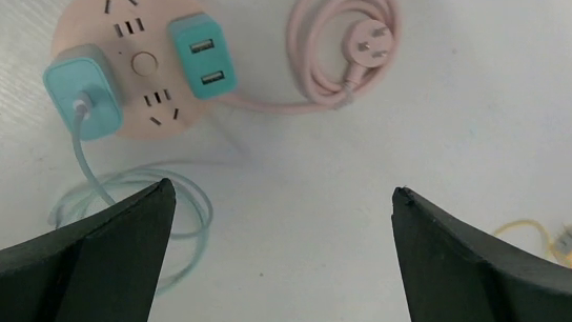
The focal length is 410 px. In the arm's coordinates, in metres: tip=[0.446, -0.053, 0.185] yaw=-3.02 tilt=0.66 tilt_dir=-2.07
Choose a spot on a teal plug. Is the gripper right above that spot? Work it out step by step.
Teal plug: at (82, 88)
Spot straight below the gripper: (201, 99)
Gap right in the picture ~ -0.067 m
Gap up in the picture ~ 0.022 m
Picture right, in the arm's axes = (cos(yaw), sin(yaw)) = (cos(-3.02), sin(-3.02)) = (-0.993, -0.121)
Picture up, in the arm's axes = (-sin(yaw), cos(yaw)) = (0.121, -0.993)
Move = gap right * picture right + gap up * picture up = -0.067 * (-0.993, -0.121) + 0.022 * (0.121, -0.993) = (0.069, -0.014) m
New position = tip + move = (0.446, -0.053) + (0.069, -0.014) = (0.515, -0.067) m
Length of the move = sqrt(0.069**2 + (-0.014)**2) = 0.070 m
Lined up (within 0.02 m)? 0.070 >= 0.02, so no
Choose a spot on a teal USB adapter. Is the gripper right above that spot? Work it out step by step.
Teal USB adapter: at (202, 56)
Spot straight below the gripper: (201, 99)
Gap right in the picture ~ -0.006 m
Gap up in the picture ~ 0.036 m
Picture right, in the arm's axes = (cos(yaw), sin(yaw)) = (cos(-3.02), sin(-3.02)) = (-0.993, -0.121)
Picture up, in the arm's axes = (-sin(yaw), cos(yaw)) = (0.121, -0.993)
Move = gap right * picture right + gap up * picture up = -0.006 * (-0.993, -0.121) + 0.036 * (0.121, -0.993) = (0.010, -0.035) m
New position = tip + move = (0.446, -0.053) + (0.010, -0.035) = (0.456, -0.088) m
Length of the move = sqrt(0.010**2 + (-0.035)**2) = 0.036 m
Lined up (within 0.02 m)? 0.036 >= 0.02, so no
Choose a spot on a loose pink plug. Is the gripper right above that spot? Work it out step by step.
Loose pink plug: at (372, 45)
Spot straight below the gripper: (201, 99)
Gap right in the picture ~ 0.140 m
Gap up in the picture ~ 0.029 m
Picture right, in the arm's axes = (cos(yaw), sin(yaw)) = (cos(-3.02), sin(-3.02)) = (-0.993, -0.121)
Picture up, in the arm's axes = (-sin(yaw), cos(yaw)) = (0.121, -0.993)
Move = gap right * picture right + gap up * picture up = 0.140 * (-0.993, -0.121) + 0.029 * (0.121, -0.993) = (-0.136, -0.046) m
New position = tip + move = (0.446, -0.053) + (-0.136, -0.046) = (0.310, -0.099) m
Length of the move = sqrt((-0.136)**2 + (-0.046)**2) = 0.144 m
Lined up (within 0.02 m)? 0.144 >= 0.02, so no
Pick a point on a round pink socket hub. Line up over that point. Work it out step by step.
Round pink socket hub: at (134, 59)
Spot straight below the gripper: (201, 99)
Gap right in the picture ~ -0.039 m
Gap up in the picture ~ 0.030 m
Picture right, in the arm's axes = (cos(yaw), sin(yaw)) = (cos(-3.02), sin(-3.02)) = (-0.993, -0.121)
Picture up, in the arm's axes = (-sin(yaw), cos(yaw)) = (0.121, -0.993)
Move = gap right * picture right + gap up * picture up = -0.039 * (-0.993, -0.121) + 0.030 * (0.121, -0.993) = (0.042, -0.025) m
New position = tip + move = (0.446, -0.053) + (0.042, -0.025) = (0.488, -0.078) m
Length of the move = sqrt(0.042**2 + (-0.025)**2) = 0.049 m
Lined up to begin with (within 0.02 m)? 0.049 >= 0.02, so no
